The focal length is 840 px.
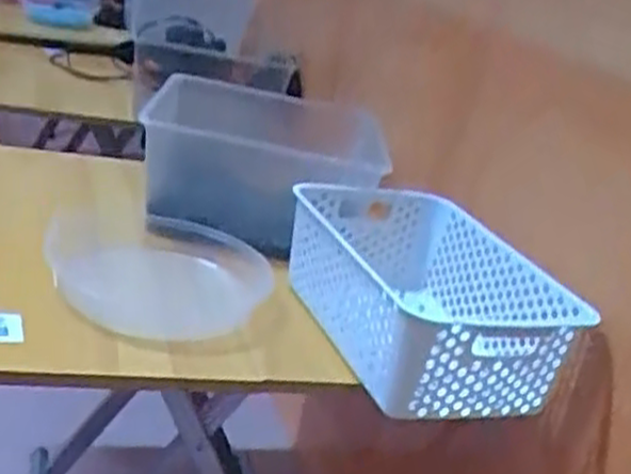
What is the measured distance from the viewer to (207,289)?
982 millimetres

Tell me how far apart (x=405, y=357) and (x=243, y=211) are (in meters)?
0.359

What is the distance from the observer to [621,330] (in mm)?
776

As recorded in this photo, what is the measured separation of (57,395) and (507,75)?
742mm

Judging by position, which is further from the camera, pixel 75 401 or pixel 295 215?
pixel 75 401

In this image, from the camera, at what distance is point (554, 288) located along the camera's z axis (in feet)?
2.696

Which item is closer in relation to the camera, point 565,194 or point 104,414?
point 565,194

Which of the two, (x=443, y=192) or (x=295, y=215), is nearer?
(x=295, y=215)

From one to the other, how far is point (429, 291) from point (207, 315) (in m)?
0.265

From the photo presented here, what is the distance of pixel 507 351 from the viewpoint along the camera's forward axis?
73.6cm

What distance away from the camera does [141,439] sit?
1242mm

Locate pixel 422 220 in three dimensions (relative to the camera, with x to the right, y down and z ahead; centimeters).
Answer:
(12.1, -1.9, 96.0)

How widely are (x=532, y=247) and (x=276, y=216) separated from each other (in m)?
0.300

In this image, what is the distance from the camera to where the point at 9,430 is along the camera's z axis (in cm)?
124.1

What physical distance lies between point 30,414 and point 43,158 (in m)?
0.401

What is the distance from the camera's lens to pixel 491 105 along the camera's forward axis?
0.928 meters

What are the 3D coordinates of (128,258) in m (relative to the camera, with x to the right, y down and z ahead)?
(-0.210, 0.025, 0.935)

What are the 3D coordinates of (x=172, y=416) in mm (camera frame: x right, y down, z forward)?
(-206, 258, 1199)

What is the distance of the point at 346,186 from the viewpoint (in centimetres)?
95.4

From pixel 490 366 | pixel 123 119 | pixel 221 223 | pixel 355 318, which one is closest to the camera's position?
pixel 490 366

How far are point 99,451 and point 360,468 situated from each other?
0.410 metres

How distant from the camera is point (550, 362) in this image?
76.6 cm

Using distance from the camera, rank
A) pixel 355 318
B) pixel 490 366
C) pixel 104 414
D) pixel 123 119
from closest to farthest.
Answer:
1. pixel 490 366
2. pixel 355 318
3. pixel 104 414
4. pixel 123 119
